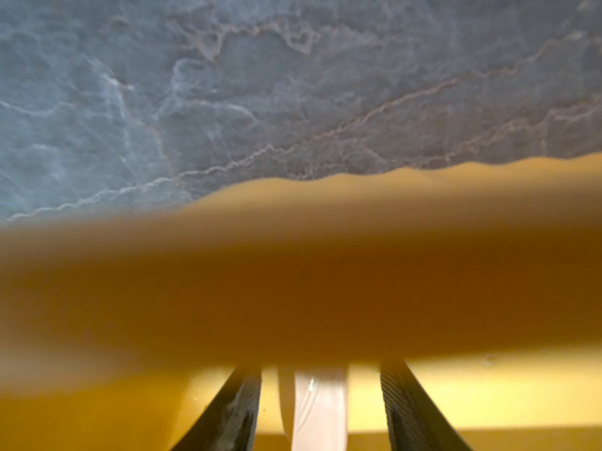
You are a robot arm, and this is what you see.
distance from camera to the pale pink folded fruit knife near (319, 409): 9 cm
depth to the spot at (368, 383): 9 cm
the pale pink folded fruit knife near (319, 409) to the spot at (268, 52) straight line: 11 cm
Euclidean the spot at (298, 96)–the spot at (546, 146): 6 cm
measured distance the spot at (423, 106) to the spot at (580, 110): 4 cm
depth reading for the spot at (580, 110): 6 cm
